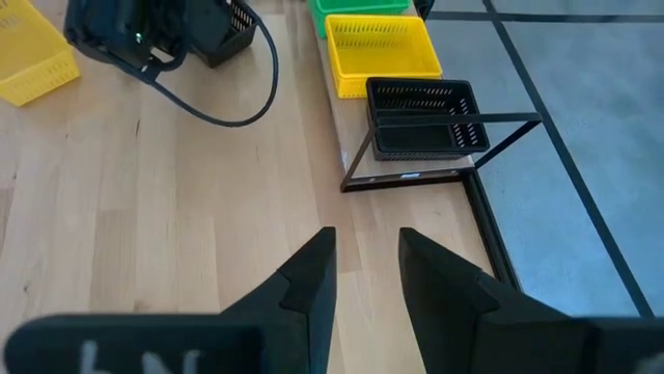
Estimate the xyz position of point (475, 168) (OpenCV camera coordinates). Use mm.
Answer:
(224, -23, 516)

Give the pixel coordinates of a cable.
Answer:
(276, 76)

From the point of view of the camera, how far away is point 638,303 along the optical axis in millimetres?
1457

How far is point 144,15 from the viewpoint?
11.21 inches

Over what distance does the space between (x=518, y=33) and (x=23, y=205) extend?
249.7 centimetres

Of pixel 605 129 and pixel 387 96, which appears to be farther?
pixel 605 129

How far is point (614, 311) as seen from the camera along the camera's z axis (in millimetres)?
1423

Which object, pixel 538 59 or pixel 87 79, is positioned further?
pixel 538 59

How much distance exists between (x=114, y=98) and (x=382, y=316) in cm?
49.5

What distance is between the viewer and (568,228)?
1.557 m

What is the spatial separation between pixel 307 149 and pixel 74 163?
31.9cm

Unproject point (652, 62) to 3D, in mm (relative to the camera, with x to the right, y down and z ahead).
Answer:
(2119, -794, 2192)

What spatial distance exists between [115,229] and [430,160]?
433 millimetres

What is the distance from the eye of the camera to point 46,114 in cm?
46.8

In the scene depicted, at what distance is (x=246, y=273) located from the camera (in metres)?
0.430

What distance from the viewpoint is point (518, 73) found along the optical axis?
1.946 m

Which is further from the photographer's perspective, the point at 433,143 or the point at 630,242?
the point at 630,242

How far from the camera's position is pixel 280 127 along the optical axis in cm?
52.8
